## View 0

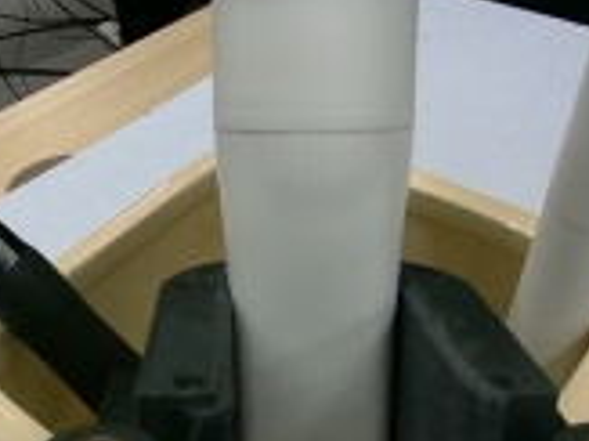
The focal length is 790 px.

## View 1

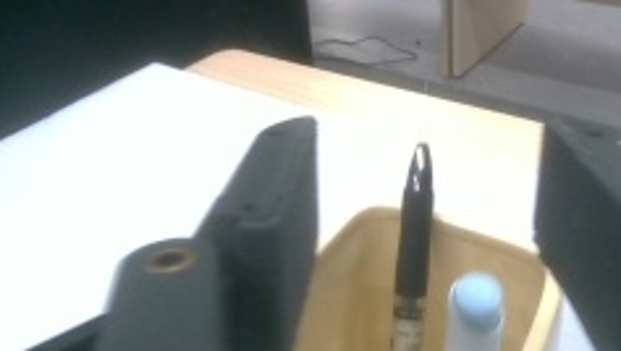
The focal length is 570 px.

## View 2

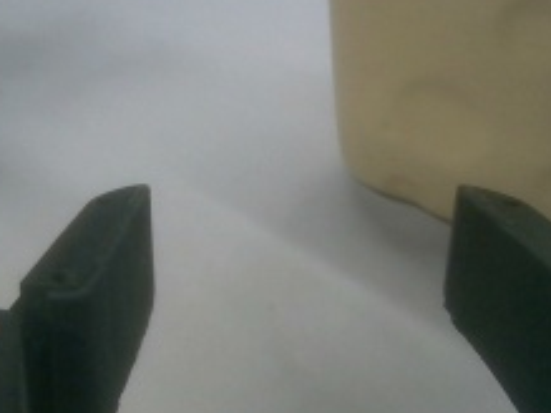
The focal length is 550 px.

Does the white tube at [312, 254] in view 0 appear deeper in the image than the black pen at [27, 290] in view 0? no
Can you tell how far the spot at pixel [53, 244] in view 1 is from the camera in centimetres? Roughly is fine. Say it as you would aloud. forty centimetres
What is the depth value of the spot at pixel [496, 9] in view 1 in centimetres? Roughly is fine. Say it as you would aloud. one hundred ninety-two centimetres
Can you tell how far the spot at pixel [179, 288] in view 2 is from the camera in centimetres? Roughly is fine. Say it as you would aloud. eighteen centimetres
